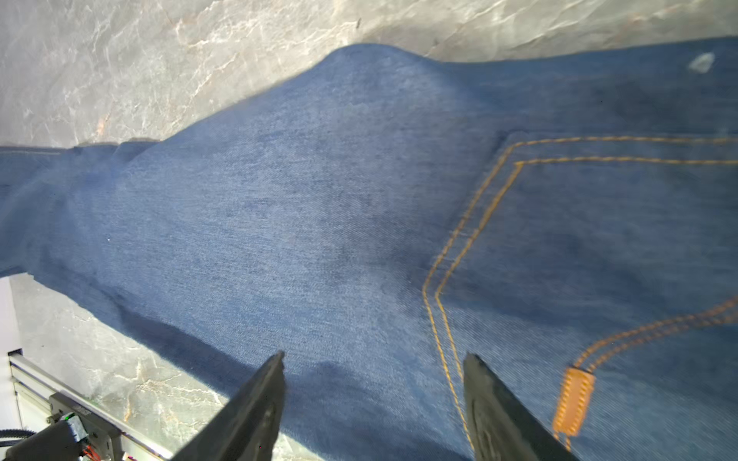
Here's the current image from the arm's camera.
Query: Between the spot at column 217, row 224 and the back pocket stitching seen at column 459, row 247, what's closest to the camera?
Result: The back pocket stitching seen at column 459, row 247
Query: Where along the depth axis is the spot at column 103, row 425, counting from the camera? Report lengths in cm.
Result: ~33.9 cm
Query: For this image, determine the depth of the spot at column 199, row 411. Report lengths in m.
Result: ~0.253 m
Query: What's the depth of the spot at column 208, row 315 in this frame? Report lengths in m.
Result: ~0.200 m
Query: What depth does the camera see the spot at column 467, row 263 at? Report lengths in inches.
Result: ~4.8 in
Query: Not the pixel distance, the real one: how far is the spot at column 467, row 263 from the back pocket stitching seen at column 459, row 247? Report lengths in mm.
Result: ~8 mm
